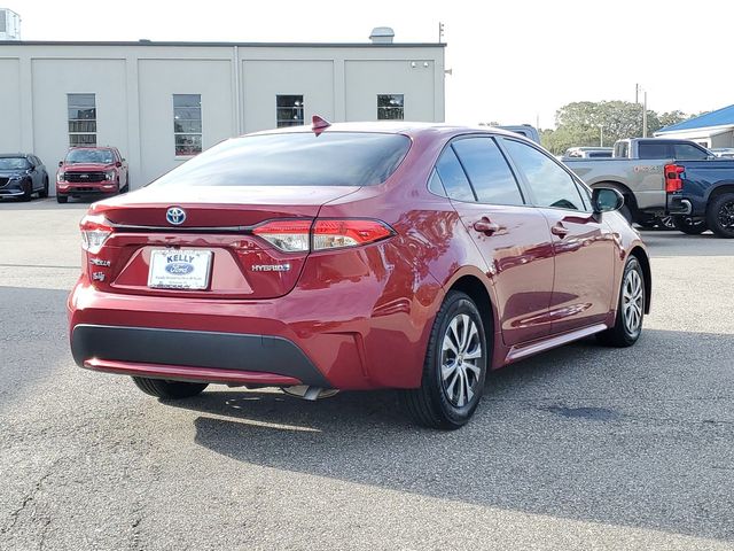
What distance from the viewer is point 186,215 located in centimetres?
474

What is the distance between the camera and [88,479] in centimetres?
443

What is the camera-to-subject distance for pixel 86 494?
13.9 feet

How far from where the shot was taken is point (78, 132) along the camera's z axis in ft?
126

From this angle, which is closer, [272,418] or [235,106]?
[272,418]

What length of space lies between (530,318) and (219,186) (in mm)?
2051

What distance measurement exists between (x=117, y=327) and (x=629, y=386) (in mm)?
3105

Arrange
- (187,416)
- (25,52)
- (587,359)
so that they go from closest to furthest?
(187,416)
(587,359)
(25,52)

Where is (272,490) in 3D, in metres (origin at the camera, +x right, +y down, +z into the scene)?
(-0.39, 0.89, 4.27)

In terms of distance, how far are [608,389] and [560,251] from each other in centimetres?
90

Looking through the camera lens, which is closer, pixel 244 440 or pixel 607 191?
pixel 244 440

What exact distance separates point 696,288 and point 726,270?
6.45 feet

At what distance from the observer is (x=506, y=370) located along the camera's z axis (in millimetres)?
6766

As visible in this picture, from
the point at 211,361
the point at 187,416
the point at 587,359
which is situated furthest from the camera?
the point at 587,359

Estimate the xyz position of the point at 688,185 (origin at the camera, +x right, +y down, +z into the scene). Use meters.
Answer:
(5.56, -1.56, 17.81)

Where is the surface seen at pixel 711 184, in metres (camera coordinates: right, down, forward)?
(5.96, -1.58, 17.83)

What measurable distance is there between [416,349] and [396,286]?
0.34 m

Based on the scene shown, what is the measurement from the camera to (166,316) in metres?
4.73

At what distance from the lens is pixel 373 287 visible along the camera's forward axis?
4.65m

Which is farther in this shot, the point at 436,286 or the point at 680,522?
the point at 436,286

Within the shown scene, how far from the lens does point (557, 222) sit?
645 cm

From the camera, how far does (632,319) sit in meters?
7.61

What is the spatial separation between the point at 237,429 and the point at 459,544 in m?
1.85
